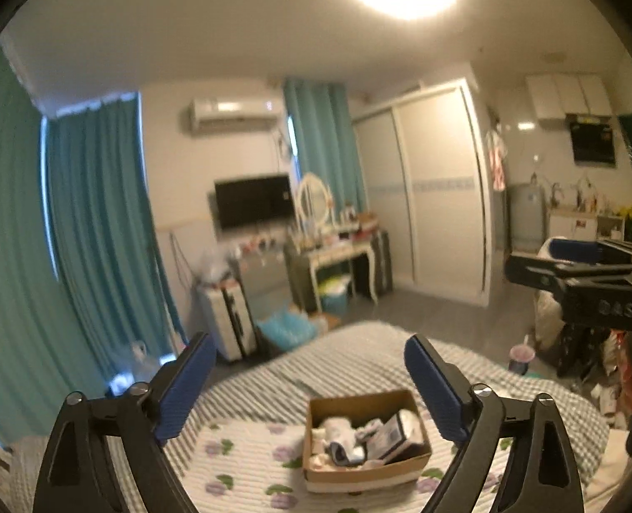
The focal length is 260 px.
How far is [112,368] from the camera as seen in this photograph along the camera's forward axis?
5.022 ft

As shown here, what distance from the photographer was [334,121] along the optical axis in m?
2.65

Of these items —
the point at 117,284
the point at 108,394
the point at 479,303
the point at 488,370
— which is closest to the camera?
the point at 488,370

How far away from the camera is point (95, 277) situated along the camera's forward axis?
1493mm

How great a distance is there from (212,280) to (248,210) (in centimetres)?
72.1

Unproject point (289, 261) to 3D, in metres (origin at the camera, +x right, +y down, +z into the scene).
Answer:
(-0.244, 0.049, 2.355)

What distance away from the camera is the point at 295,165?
2.48 meters

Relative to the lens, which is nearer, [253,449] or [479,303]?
[253,449]

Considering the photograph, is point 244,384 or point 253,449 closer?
point 253,449

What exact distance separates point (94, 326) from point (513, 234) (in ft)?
14.75

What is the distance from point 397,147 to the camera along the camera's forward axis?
7.923ft

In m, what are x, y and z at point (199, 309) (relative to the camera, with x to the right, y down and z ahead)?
(-1.002, 0.447, 2.020)

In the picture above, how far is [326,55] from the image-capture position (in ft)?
6.29

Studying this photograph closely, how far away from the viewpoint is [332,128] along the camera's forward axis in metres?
2.62

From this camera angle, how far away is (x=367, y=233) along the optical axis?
2503mm

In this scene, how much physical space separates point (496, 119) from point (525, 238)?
1.47 meters

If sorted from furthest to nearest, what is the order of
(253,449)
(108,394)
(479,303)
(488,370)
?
(479,303) > (108,394) > (488,370) > (253,449)

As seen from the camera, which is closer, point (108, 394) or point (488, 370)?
point (488, 370)

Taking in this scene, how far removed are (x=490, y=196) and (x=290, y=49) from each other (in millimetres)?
2170

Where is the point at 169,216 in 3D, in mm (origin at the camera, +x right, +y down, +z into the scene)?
(-1192, -343, 1854)

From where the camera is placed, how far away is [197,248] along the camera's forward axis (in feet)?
6.55

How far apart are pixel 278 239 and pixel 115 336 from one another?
1.76 m

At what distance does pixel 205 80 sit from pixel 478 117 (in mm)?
2492
